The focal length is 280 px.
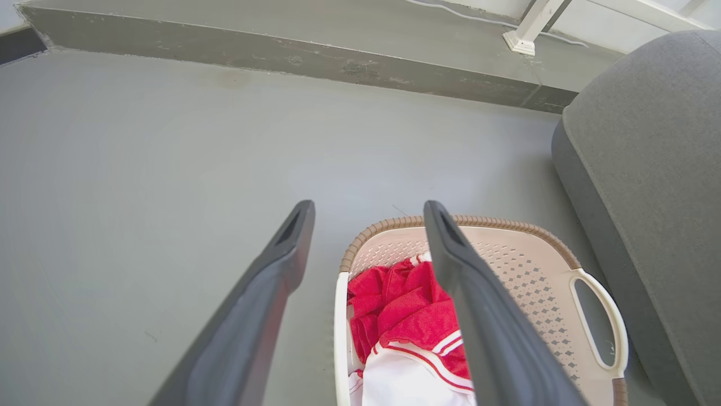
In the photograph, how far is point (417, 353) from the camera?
10.92 inches

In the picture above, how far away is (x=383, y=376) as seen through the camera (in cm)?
27.4
